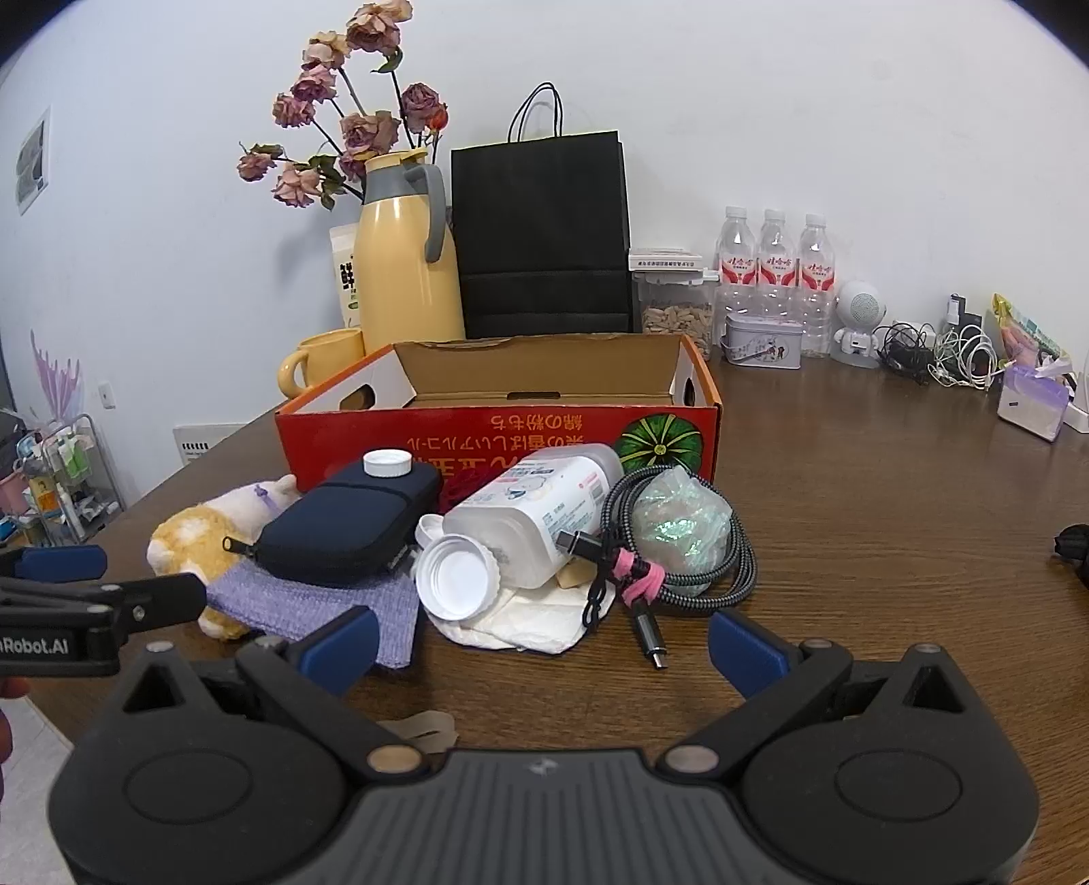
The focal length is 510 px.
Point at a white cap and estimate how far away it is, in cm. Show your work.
Position in the image: (455, 570)
Opposite edges: (457, 535), (457, 620)
Apparent span = 620 - 535 = 85 px
Physical span ≈ 4.1 cm
Depth = focal length × physical span / apparent span = 510 × 4.1 / 85 = 24.6 cm
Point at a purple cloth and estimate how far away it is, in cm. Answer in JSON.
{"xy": [289, 610], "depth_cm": 19.6}
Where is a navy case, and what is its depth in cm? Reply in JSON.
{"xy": [349, 527], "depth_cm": 23.5}
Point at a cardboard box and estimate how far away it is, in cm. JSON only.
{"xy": [603, 382], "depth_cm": 53.0}
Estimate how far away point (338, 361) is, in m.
0.62
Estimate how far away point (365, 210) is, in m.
0.55
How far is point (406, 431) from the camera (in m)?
0.34
